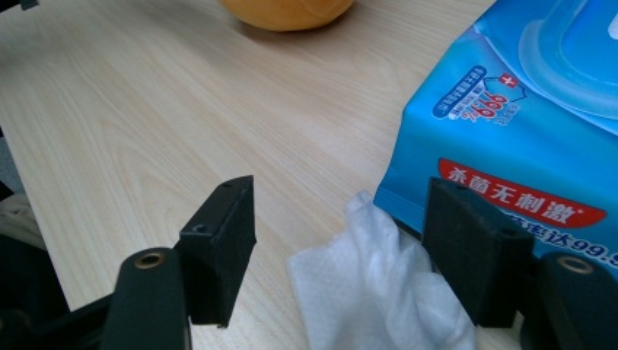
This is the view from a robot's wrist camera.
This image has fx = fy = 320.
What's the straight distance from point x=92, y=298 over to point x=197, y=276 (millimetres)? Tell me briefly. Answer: It comes to 141 mm.
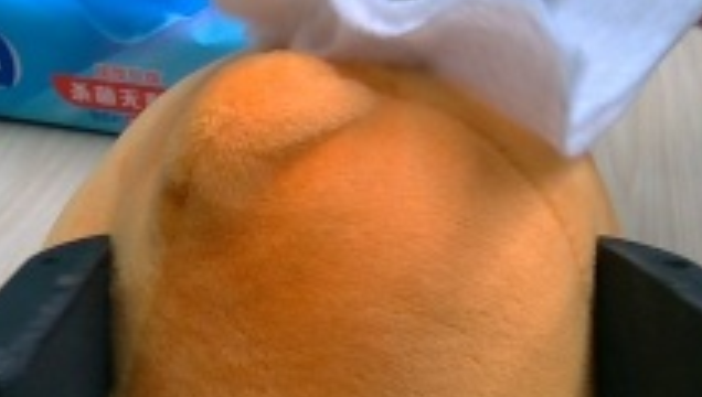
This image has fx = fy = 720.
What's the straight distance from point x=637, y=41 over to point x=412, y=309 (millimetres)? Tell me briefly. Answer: It comes to 55 mm.
